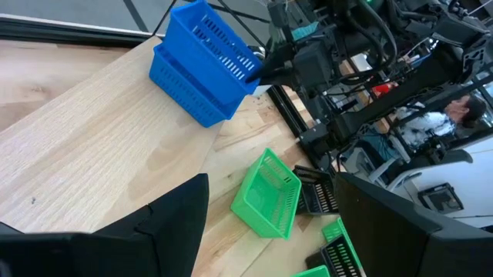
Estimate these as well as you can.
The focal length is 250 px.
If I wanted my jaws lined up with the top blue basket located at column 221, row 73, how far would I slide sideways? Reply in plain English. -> To line the gripper up with the top blue basket located at column 221, row 73, it needs to move 5.2 centimeters left.
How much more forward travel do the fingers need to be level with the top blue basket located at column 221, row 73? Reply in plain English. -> The forward distance from the fingertips along the gripper's pointing direction to the top blue basket located at column 221, row 73 is 28.5 centimeters.
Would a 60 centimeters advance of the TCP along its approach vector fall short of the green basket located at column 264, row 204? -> Nope.
